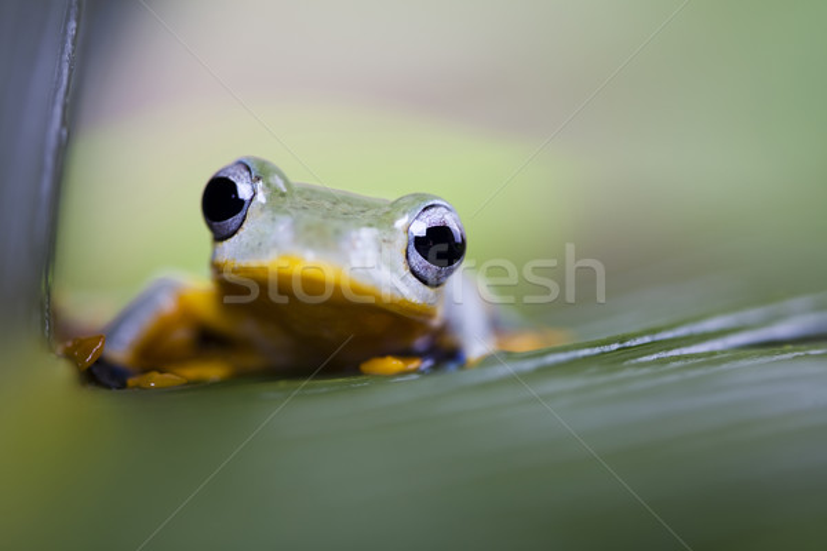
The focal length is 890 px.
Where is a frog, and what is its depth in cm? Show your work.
Position in the image: (305, 289)
Edges: (65, 347), (470, 277)
Size in pixels = sqrt((470 - 65)^2 + (347 - 277)^2) = 411 px
True size ≈ 3.6 cm
Distance = focal length * true size / size in pixels = 890 * 3.6 / 411 = 7.8 cm
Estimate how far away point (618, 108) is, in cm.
10.0
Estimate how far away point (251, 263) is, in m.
0.073
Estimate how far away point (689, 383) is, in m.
0.043
